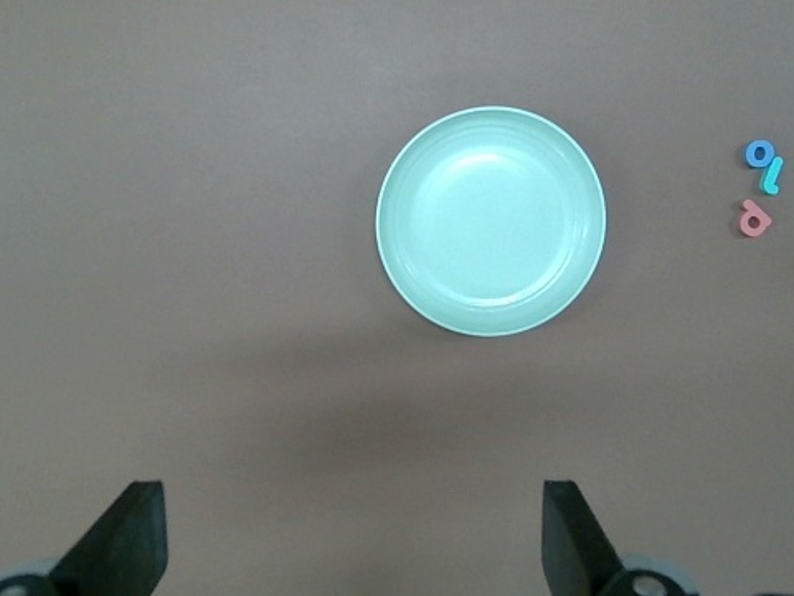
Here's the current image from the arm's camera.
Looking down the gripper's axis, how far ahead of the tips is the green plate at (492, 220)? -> roughly 40.8 centimetres
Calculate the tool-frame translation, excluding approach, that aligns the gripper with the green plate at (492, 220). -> right: 9.5 centimetres, up: 5.6 centimetres
